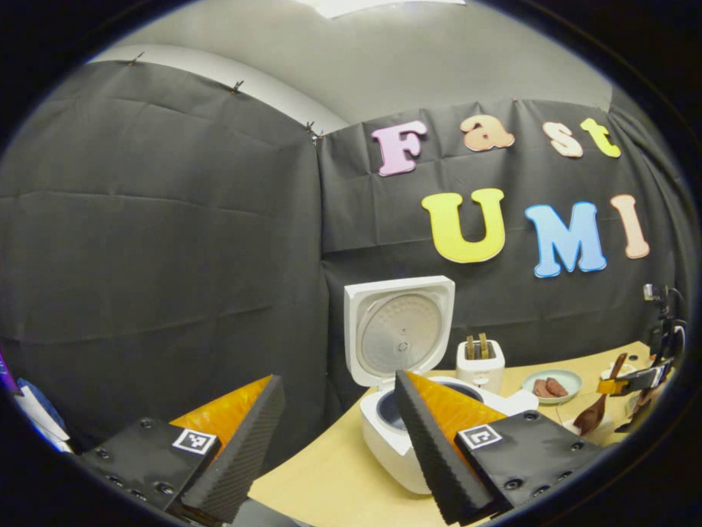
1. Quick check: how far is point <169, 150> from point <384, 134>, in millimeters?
1072mm
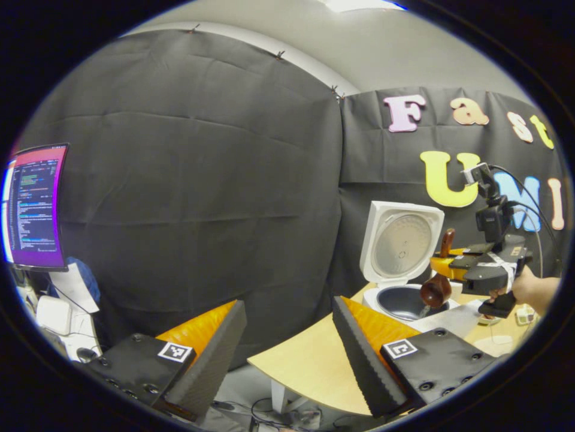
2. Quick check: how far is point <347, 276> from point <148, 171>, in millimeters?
1237mm
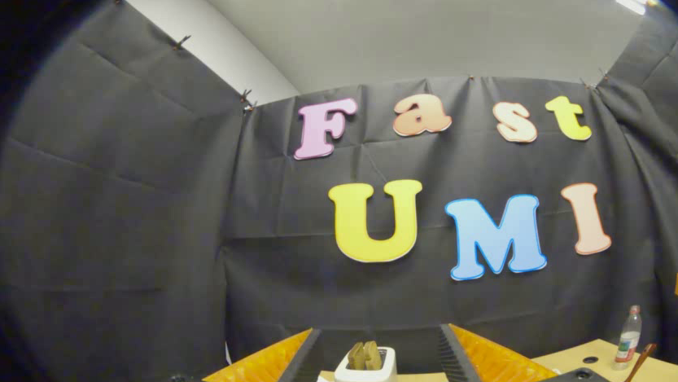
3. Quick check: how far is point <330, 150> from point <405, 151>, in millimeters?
341mm
